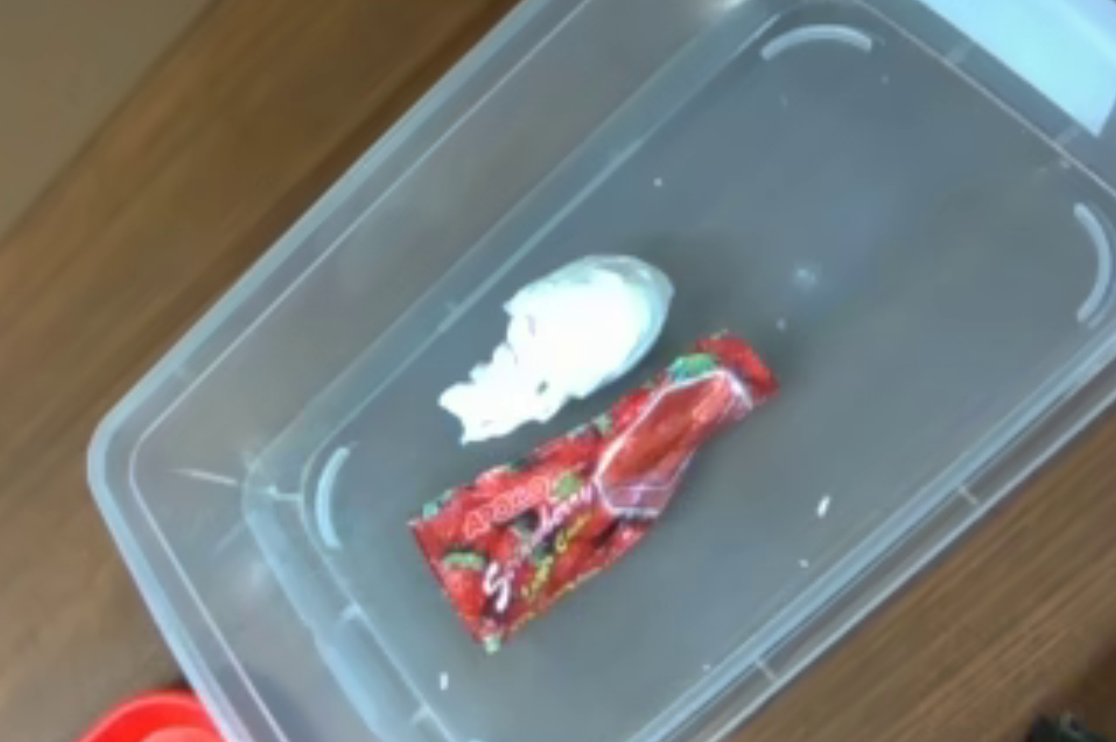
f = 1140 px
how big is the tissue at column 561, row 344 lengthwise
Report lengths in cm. 9.2
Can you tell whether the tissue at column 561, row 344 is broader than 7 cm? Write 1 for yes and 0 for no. 0
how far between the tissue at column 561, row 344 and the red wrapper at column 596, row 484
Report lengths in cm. 4.9
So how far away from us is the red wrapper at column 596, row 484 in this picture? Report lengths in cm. 39.0
